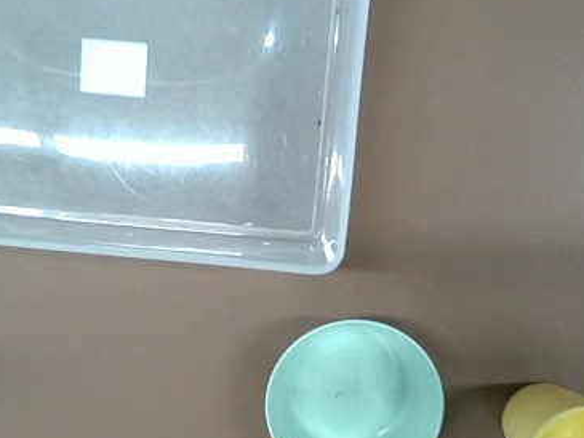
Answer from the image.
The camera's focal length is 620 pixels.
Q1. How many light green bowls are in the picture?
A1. There is one light green bowl.

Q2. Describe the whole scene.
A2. A clear plastic tray or container with a small white square on it sits at the upper left of a plain brown surface. Below it is a round, light green bowl, and a yellow object that looks like a cup is partly visible in the lower right corner. Bright lights are reflected in the clear plastic.

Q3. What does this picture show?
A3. It shows a clear plastic tray, a light green bowl and part of a yellow cup-like object on a brown surface, seen from above.

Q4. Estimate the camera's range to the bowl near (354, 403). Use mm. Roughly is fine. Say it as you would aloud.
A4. Four hundred forty-one millimetres

